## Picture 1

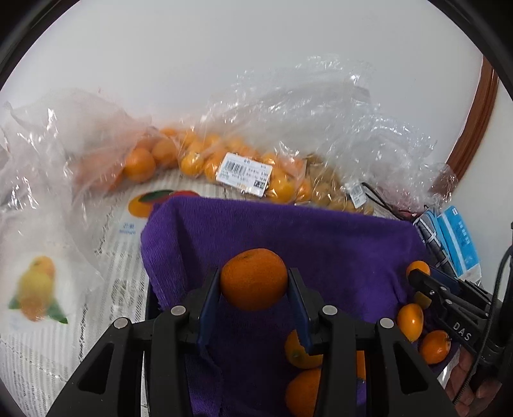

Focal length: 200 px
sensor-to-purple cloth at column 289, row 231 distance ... 18.5 cm
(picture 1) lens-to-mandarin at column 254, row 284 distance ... 10.0 cm
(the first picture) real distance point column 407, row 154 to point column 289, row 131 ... 26.0 cm
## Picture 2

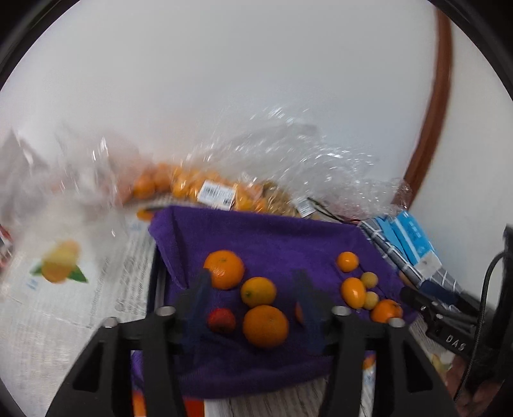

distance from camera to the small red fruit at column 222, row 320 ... 15.2 cm
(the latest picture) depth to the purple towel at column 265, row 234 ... 28.5 cm
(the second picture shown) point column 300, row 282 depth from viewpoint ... 10.1 cm
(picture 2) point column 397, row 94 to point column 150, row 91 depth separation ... 9.1 cm
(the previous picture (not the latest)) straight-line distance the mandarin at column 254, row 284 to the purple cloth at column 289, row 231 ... 9.4 cm
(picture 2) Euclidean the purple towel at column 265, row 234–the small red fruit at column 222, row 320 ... 15.5 cm
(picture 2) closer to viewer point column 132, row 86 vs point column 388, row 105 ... point column 132, row 86
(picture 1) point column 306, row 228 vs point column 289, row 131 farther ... point column 289, row 131
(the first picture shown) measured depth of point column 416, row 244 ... 21.2 cm
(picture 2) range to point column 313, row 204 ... 36.8 cm
